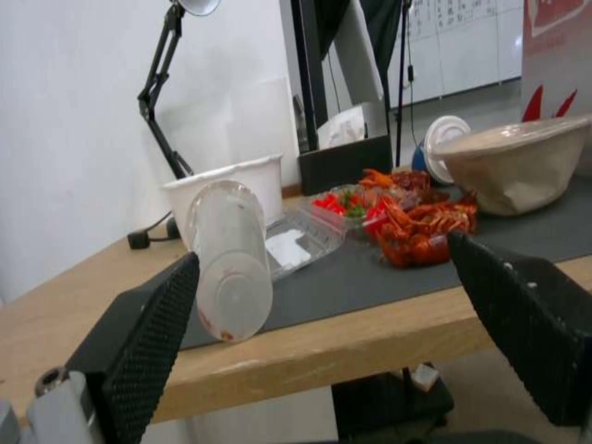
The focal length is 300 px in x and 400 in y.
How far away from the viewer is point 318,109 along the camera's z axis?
937 millimetres

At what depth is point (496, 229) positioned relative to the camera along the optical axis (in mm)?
299

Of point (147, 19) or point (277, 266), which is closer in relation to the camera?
point (277, 266)

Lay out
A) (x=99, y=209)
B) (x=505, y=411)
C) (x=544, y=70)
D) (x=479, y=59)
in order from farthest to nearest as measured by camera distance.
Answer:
(x=479, y=59)
(x=505, y=411)
(x=99, y=209)
(x=544, y=70)

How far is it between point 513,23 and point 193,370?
3187 millimetres

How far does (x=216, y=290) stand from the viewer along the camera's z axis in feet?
0.692

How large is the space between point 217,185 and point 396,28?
1352 millimetres

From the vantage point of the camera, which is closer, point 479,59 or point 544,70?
point 544,70

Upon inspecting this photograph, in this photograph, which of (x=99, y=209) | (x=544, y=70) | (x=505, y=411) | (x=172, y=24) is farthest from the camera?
(x=505, y=411)

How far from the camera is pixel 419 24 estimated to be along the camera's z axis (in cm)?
244.7

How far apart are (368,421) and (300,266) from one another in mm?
920

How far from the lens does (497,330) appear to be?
0.095 metres

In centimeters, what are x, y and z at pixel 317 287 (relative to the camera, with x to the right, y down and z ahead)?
(1.7, 4.1, 27.7)

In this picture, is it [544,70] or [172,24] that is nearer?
[544,70]

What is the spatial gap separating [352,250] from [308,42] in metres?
0.707

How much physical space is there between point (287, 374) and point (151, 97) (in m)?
0.666

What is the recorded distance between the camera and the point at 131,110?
2.609 ft

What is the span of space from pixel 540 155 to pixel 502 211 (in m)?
0.056

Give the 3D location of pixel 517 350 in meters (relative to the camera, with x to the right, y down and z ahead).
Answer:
(0.063, 0.027, 0.087)

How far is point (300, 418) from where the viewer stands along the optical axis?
0.965 metres

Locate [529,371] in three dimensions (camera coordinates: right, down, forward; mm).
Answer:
(64, 30, 83)

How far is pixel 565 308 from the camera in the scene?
74mm

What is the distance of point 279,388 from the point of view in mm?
200
